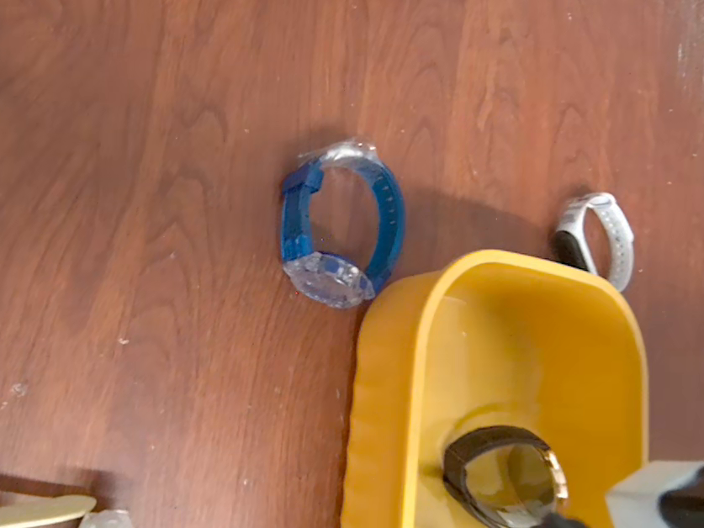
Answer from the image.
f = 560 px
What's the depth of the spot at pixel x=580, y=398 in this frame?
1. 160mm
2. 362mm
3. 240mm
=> 2. 362mm
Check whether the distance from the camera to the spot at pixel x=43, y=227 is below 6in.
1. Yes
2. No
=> 2. No
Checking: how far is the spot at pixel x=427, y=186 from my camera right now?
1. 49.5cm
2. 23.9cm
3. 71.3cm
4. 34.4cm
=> 4. 34.4cm
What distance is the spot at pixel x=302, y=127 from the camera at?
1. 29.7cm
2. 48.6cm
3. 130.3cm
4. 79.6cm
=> 1. 29.7cm
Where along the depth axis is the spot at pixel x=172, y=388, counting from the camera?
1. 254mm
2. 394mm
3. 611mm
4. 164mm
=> 1. 254mm
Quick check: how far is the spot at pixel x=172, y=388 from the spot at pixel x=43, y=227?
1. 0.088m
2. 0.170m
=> 1. 0.088m
